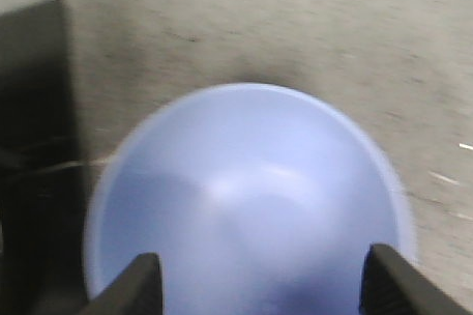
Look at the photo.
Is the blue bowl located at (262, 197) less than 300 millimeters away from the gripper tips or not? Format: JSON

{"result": true}

